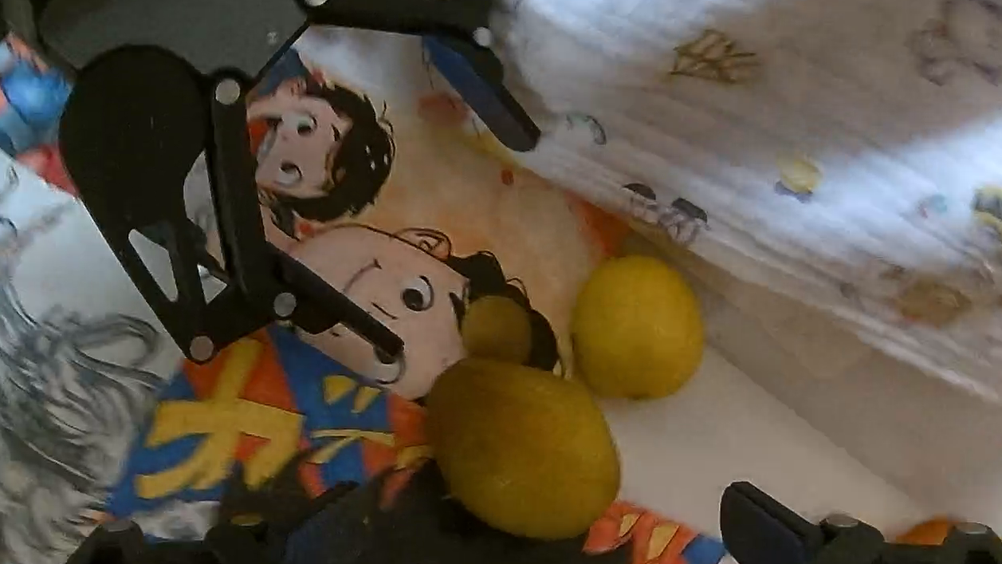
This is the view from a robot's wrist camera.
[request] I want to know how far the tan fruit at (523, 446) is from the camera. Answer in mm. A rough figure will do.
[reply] 180 millimetres
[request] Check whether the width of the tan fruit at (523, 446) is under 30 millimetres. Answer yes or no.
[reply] no
